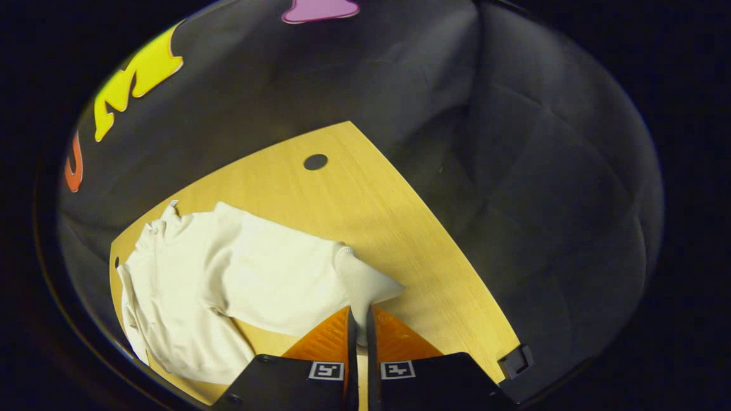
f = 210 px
In terms of distance to the camera, between the spot at pixel column 486, row 258 and the spot at pixel column 345, row 212 the larger belongs to the spot at pixel column 486, row 258.
In this image, the depth of the spot at pixel column 236, row 95 is roughly 32.2 centimetres.
The depth of the spot at pixel column 520, row 243 is 40.3 centimetres.
The segment joining the spot at pixel column 354, row 219 and the spot at pixel column 520, row 243 has a length of 43.7 centimetres.
